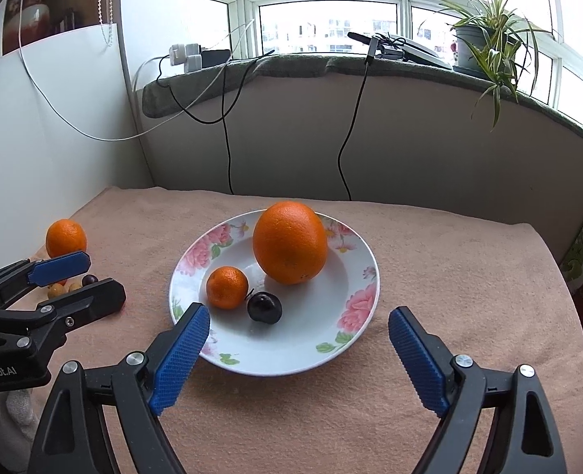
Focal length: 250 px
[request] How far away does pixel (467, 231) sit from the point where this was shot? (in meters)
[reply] 0.270 meters
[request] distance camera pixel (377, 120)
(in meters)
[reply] 0.373 meters
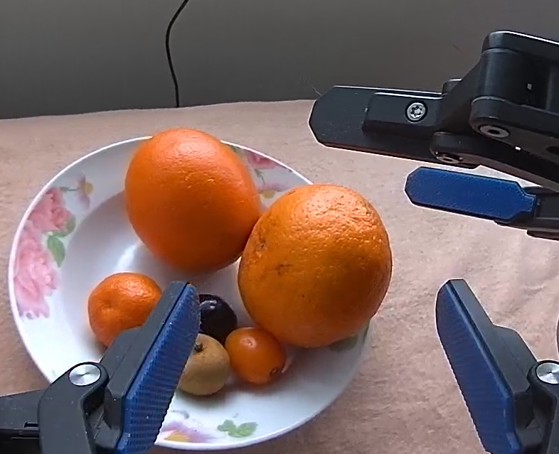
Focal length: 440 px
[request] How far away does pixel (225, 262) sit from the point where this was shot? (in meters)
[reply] 0.211 meters
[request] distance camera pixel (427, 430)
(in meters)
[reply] 0.199 meters
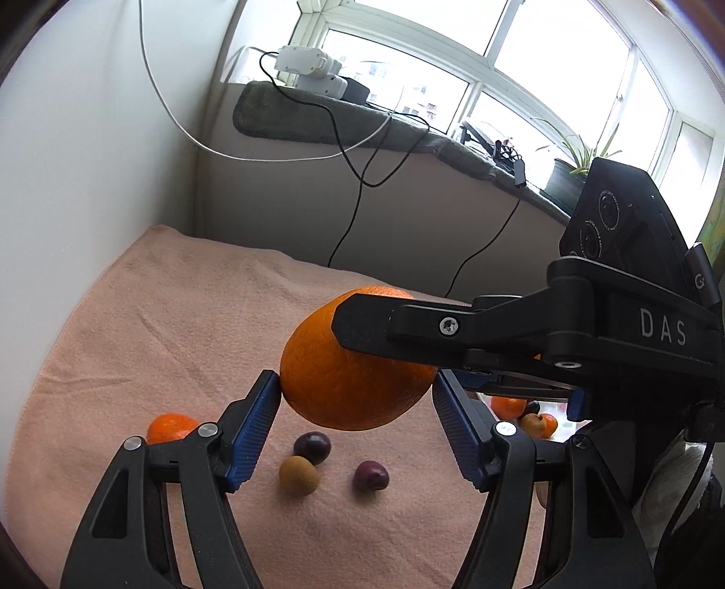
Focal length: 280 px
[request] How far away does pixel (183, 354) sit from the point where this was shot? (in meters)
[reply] 0.191 meters
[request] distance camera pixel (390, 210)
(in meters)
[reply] 0.432 meters
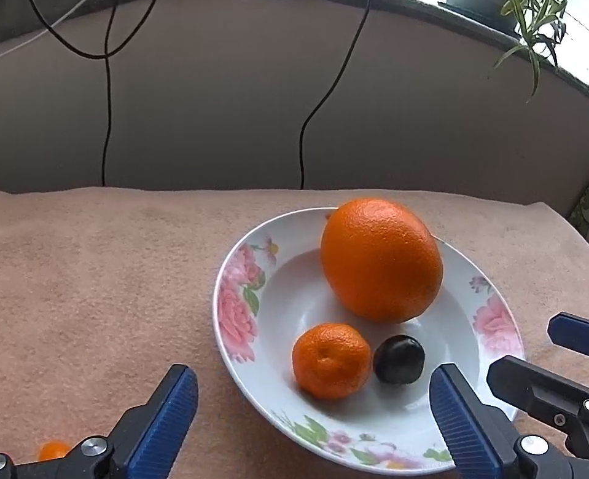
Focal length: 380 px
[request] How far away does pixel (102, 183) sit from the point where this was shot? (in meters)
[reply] 0.408 meters
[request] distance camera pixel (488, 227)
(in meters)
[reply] 0.349 meters
